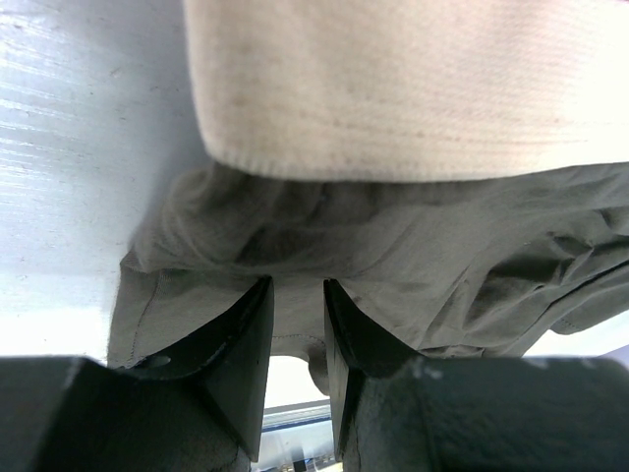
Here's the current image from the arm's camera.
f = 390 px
L/R of the olive cloth seen at <393, 246> w.r.t. gripper ... right
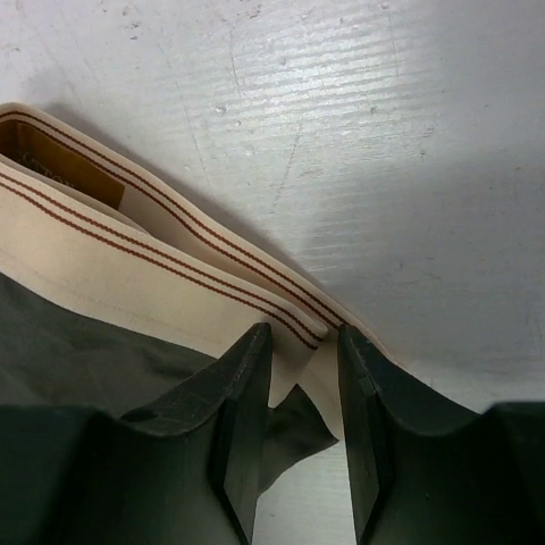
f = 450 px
L/R of the small brown tag seen at <56, 157> w.r.t. gripper ... left
